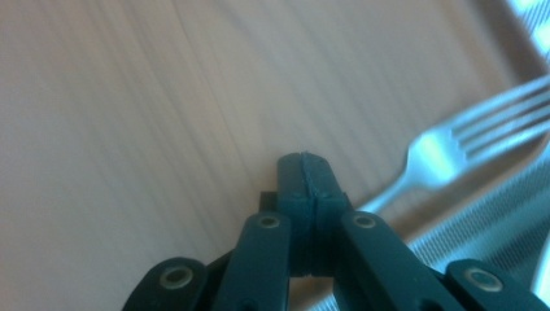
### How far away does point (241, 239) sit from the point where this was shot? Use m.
0.064 metres

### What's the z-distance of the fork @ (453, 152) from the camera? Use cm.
12.7 centimetres

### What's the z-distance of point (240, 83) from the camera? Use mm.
121 millimetres

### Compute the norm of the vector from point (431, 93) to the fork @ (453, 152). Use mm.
28 millimetres

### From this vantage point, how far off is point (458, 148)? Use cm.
12.7 centimetres

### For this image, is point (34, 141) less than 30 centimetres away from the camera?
yep

